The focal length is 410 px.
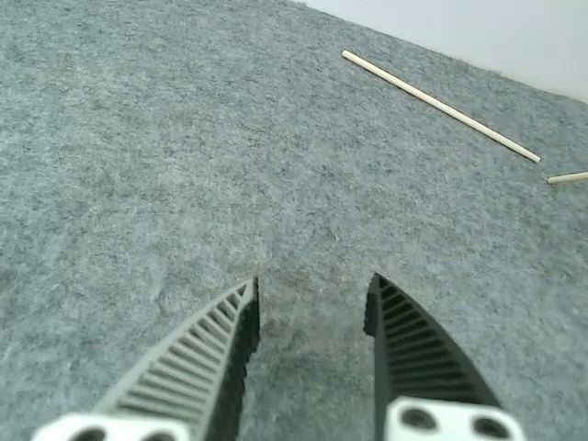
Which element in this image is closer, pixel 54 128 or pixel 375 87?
pixel 54 128

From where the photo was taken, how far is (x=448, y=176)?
0.31 m

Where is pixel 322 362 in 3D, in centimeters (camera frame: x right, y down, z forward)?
(1.5, 6.8, 20.0)

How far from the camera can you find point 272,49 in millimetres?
344

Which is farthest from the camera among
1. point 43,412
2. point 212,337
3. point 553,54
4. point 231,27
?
point 553,54

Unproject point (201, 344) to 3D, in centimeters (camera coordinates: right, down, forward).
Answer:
(-2.1, 2.9, 9.7)

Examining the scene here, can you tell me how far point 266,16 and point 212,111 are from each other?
0.477ft

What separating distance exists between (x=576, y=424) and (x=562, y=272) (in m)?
0.11

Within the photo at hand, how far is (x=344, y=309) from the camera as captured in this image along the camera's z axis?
0.721ft

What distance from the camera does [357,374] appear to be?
0.663ft

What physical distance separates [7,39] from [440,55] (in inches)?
14.79

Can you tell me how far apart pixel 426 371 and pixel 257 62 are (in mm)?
287

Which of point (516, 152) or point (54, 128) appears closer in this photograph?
point (54, 128)

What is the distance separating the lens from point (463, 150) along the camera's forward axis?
1.116ft

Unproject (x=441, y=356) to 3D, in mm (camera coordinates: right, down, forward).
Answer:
(35, 32, 99)

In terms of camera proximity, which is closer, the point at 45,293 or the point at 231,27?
the point at 45,293

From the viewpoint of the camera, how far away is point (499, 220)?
0.989 ft

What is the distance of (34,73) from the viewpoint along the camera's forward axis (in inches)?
9.92

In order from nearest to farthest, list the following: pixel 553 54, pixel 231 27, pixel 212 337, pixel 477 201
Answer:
pixel 212 337
pixel 477 201
pixel 231 27
pixel 553 54

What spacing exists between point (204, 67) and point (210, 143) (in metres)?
0.08

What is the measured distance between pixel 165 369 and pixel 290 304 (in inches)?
5.00

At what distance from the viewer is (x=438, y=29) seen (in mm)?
416

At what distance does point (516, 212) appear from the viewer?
0.31m
